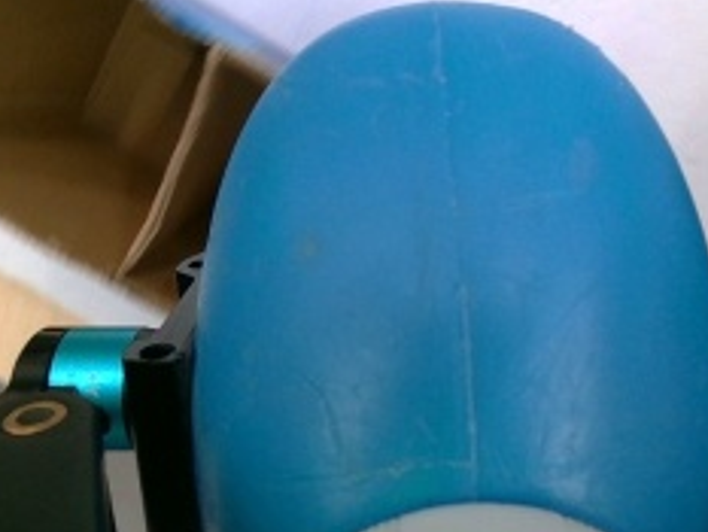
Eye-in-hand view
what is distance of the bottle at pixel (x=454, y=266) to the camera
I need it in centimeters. 7.1
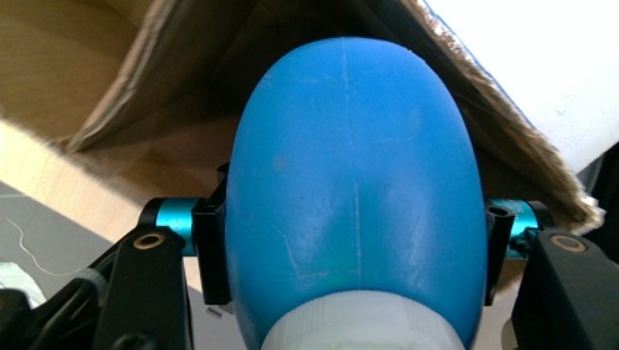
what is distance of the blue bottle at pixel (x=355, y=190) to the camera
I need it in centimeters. 6.8
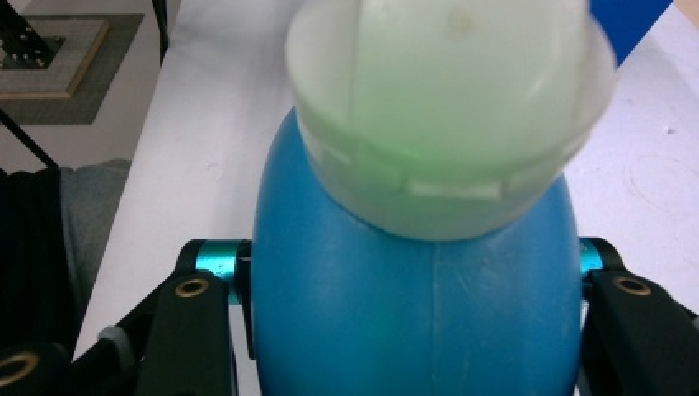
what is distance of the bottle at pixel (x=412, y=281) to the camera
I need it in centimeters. 6.2
